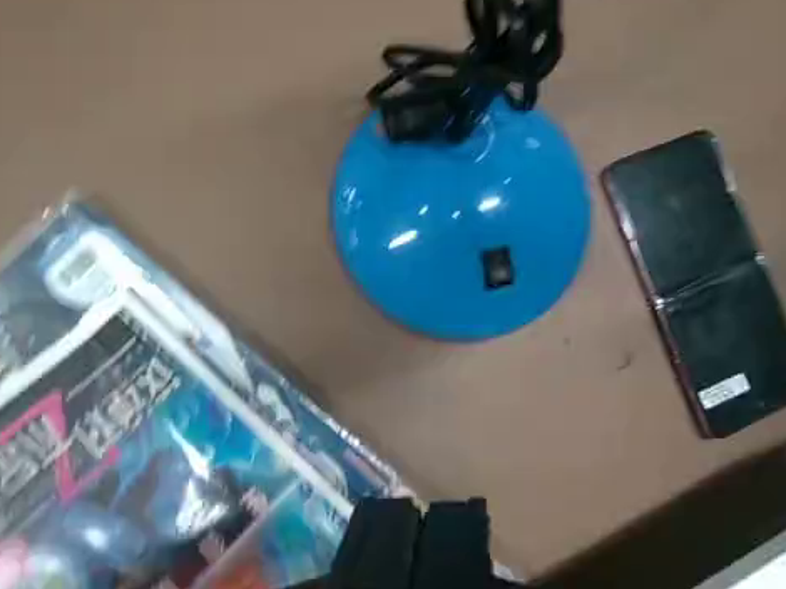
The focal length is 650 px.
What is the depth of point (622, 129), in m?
0.372
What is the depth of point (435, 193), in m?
0.339
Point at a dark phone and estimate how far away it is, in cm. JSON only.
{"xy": [721, 320], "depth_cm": 37.1}
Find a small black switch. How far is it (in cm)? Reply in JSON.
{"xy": [499, 273], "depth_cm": 31.7}
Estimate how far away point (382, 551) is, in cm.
11.7
